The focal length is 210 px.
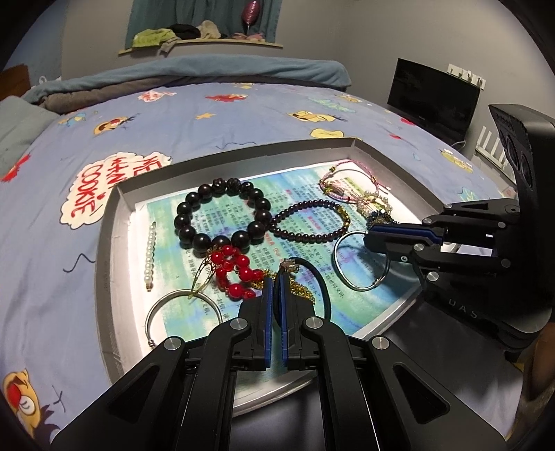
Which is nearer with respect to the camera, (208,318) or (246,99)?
(208,318)

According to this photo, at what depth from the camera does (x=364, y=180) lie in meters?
0.245

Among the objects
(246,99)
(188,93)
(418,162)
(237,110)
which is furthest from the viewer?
(188,93)

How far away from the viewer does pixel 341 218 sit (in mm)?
193

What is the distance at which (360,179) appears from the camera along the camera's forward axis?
24.5 centimetres

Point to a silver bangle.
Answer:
(337, 266)

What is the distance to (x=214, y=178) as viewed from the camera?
20.2 cm

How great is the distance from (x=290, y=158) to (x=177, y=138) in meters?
0.194

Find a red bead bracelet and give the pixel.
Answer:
(239, 271)

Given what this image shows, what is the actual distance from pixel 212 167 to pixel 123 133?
297 mm

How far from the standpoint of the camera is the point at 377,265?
159mm

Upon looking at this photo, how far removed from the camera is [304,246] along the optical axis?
0.544 ft

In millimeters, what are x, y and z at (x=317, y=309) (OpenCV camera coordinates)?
(26, 52, 129)

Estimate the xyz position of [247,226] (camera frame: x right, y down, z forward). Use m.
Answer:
(-0.023, -0.002, 0.162)

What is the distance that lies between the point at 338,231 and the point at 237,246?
84mm

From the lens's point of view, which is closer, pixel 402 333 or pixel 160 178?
pixel 402 333

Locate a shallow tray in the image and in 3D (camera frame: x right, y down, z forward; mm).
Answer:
(114, 243), at (-122, 11, 127)

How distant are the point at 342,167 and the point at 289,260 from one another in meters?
0.166

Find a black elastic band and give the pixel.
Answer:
[321, 284]

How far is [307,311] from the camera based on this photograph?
0.089 metres

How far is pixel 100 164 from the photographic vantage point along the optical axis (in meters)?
0.219

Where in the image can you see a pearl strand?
[150, 253]

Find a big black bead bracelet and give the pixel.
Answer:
(184, 231)
